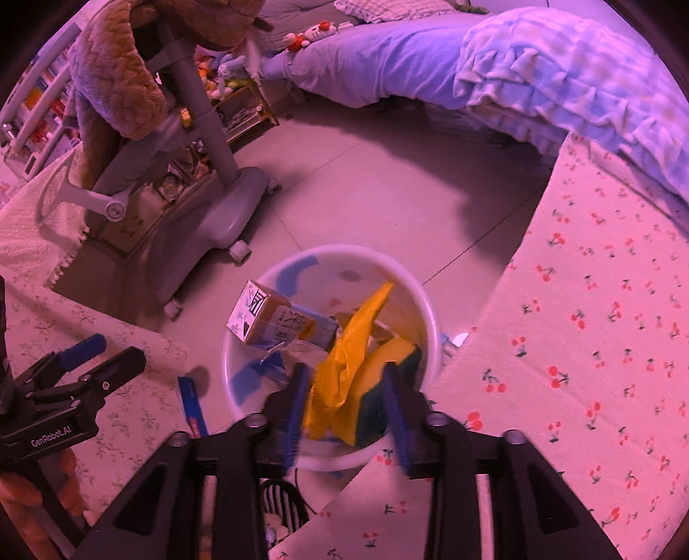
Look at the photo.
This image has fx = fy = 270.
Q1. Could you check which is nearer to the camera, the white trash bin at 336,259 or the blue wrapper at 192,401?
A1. the white trash bin

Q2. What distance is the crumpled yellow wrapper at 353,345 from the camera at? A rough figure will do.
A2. approx. 177 millimeters

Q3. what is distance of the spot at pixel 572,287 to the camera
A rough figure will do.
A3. approx. 141 millimeters

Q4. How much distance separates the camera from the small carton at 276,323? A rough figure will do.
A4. approx. 219 millimeters

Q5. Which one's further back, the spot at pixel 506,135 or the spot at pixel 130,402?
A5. the spot at pixel 506,135

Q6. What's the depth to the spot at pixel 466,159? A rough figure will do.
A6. approx. 641 millimeters

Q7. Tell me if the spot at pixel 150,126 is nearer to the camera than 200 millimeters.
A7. nope

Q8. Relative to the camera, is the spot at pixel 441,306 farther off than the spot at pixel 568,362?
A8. yep

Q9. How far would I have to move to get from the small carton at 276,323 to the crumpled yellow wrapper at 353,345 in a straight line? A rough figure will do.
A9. approx. 78 millimeters

